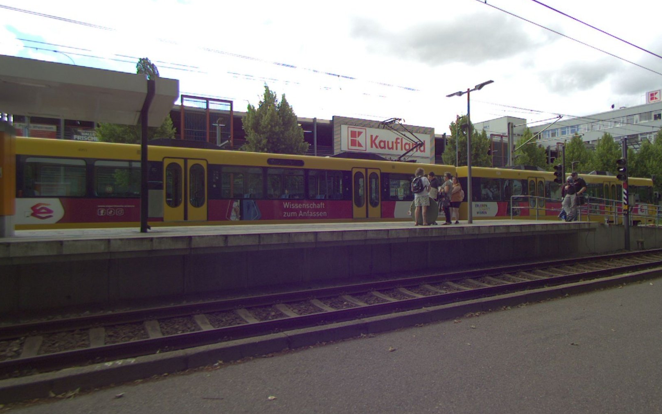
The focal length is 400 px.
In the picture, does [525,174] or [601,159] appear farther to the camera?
[601,159]

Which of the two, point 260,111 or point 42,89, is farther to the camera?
point 260,111

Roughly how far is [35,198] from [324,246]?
887 centimetres

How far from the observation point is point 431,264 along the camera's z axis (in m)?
10.5

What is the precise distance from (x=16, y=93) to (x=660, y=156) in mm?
72857

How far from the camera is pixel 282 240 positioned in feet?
25.0

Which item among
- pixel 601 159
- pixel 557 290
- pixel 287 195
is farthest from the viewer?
pixel 601 159

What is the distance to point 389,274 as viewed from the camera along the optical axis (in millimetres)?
9306

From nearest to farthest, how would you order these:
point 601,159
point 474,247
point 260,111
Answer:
1. point 474,247
2. point 260,111
3. point 601,159

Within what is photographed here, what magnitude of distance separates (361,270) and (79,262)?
5527 mm

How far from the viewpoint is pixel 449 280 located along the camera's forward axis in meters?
8.52

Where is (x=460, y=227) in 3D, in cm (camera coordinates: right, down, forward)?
(325, 49, 1007)

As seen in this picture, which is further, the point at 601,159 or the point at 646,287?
the point at 601,159

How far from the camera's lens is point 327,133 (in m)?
54.7

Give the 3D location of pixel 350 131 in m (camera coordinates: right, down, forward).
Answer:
(2.21, -8.48, 46.91)

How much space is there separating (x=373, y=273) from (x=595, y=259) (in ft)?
23.1

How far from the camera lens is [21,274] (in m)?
6.18

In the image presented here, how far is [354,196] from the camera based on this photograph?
19424mm

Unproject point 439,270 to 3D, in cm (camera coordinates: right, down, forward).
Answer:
(258, 144, 958)

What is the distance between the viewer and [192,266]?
7.44m

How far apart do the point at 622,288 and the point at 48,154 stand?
14.5 metres

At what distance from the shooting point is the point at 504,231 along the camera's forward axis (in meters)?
11.1

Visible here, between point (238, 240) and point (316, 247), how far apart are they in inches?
81.7
